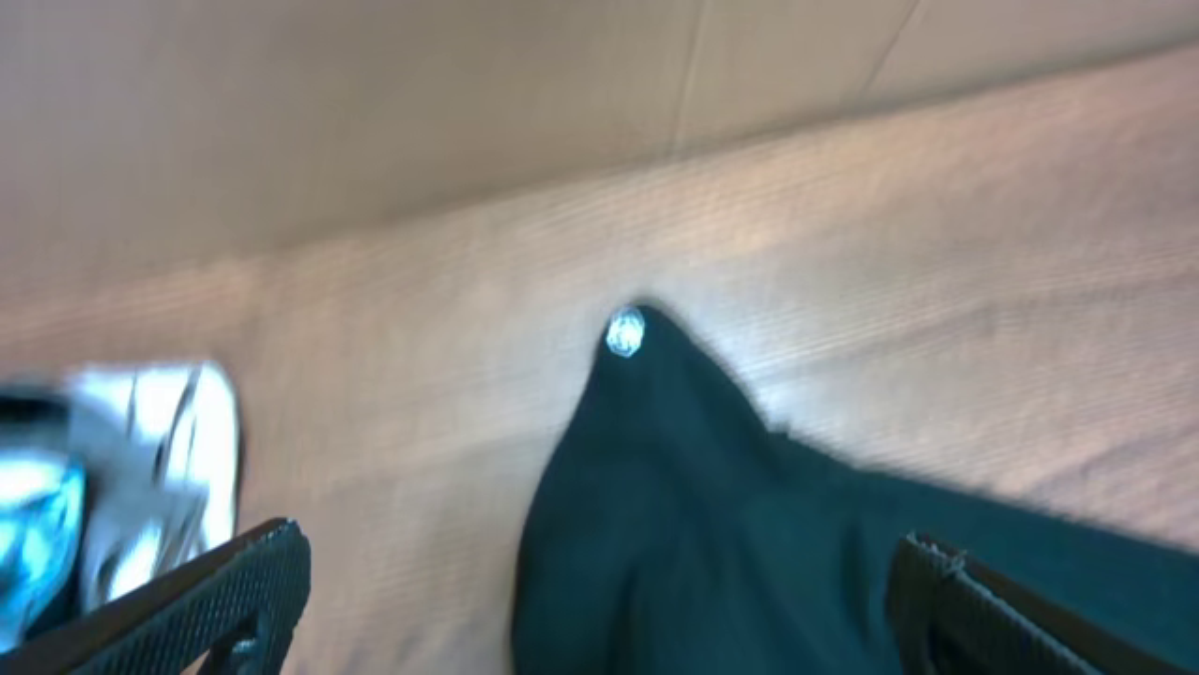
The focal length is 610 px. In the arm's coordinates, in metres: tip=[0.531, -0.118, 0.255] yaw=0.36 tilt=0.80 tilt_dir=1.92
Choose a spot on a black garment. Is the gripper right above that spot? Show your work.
Black garment: at (709, 542)
Going straight down, the gripper lands at: (592, 554)
Gap right in the picture ≈ 0.065 m
Gap up in the picture ≈ 0.006 m
Picture right, in the arm's axes = (cos(yaw), sin(yaw)) = (cos(0.36), sin(0.36)) = (0.936, 0.352)
Picture up, in the arm's axes = (-sin(yaw), cos(yaw)) = (-0.352, 0.936)
Move = gap right × picture right + gap up × picture up = 0.065 × (0.936, 0.352) + 0.006 × (-0.352, 0.936) = (0.059, 0.028) m
New position = tip + move = (0.531, -0.118) + (0.059, 0.028) = (0.590, -0.090) m
Length of the move = √(0.059² + 0.028²) = 0.065 m
Lined up (within 0.02 m)? 0.065 ≥ 0.02, so no
